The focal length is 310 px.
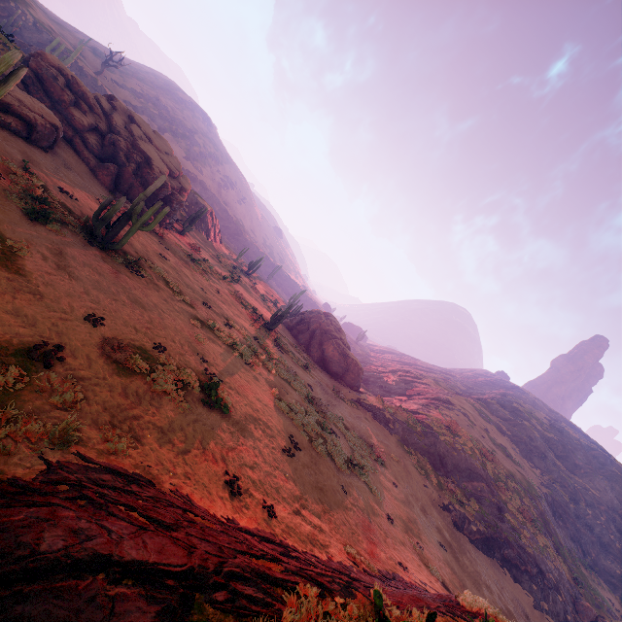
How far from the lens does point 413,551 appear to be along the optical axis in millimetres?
13875

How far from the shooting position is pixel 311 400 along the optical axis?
19594mm

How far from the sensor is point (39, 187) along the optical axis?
1252 cm

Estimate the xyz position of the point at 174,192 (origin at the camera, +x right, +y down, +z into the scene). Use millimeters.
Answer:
(-11004, -9516, 25062)

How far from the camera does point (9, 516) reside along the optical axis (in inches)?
125

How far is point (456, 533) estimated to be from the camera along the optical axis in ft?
74.4

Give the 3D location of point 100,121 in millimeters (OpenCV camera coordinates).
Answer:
(-14483, -13011, 21406)

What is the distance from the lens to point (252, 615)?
108 inches

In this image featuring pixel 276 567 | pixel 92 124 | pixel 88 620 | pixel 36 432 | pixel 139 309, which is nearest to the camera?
pixel 88 620

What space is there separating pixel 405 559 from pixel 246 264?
181ft

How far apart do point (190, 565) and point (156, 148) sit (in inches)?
1177

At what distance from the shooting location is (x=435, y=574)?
13.4m

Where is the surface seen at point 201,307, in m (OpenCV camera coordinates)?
(-6.02, -0.19, 17.12)

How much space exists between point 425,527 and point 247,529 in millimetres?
16239

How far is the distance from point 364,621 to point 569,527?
2135 inches

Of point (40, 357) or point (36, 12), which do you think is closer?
point (40, 357)

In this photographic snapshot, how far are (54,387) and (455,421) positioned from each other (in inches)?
1534

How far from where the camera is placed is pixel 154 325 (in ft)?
36.7

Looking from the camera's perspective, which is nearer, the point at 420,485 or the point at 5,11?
the point at 420,485

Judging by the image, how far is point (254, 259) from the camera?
71750 mm

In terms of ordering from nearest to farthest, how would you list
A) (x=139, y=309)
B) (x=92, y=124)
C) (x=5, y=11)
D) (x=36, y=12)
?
(x=139, y=309), (x=92, y=124), (x=5, y=11), (x=36, y=12)

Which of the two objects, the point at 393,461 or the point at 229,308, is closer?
the point at 229,308

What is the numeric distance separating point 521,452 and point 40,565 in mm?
59891
